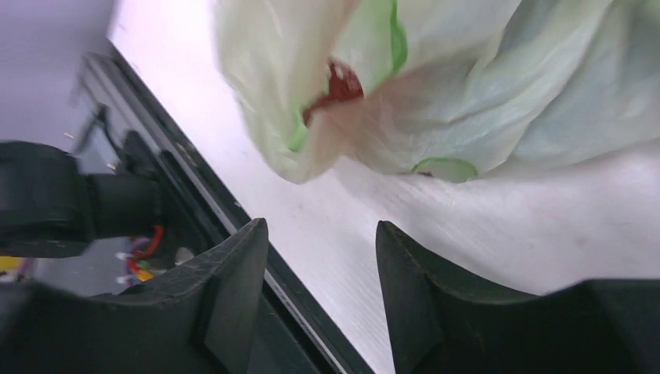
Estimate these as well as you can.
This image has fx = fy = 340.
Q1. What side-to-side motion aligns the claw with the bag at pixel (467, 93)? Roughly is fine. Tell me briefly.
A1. Roughly 0.05 m right for the bag at pixel (467, 93).

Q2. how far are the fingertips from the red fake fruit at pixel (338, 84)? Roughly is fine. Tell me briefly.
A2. 0.06 m, roughly.

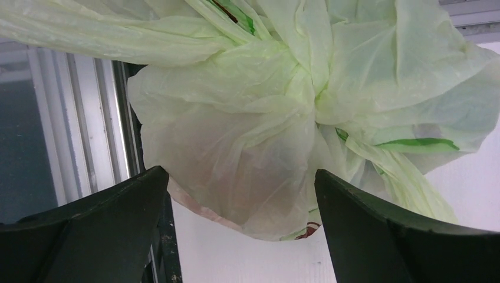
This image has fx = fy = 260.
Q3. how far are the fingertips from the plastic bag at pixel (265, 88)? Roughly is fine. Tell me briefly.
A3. 0.06 m, roughly.

